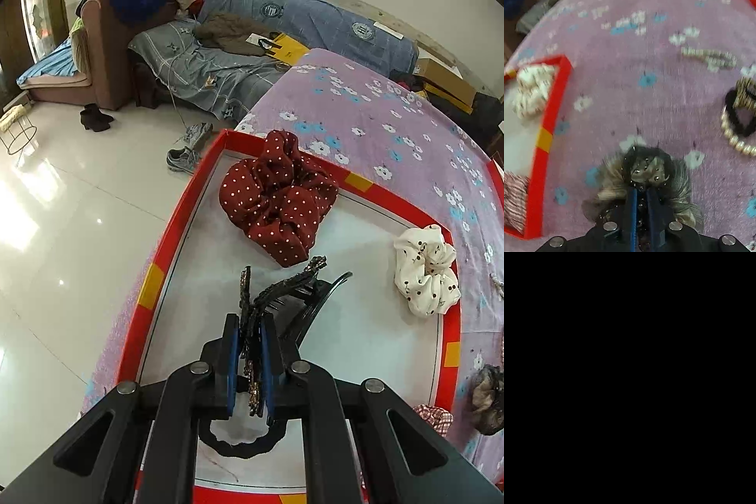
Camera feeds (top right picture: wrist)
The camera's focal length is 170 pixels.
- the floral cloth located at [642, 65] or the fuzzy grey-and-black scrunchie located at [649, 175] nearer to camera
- the fuzzy grey-and-black scrunchie
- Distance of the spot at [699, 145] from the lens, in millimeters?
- 164 mm
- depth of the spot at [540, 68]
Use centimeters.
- 22.5 cm
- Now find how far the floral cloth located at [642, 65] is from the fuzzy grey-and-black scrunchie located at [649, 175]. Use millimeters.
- 156 mm
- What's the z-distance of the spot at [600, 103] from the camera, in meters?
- 0.214 m
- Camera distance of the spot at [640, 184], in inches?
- 4.7 in
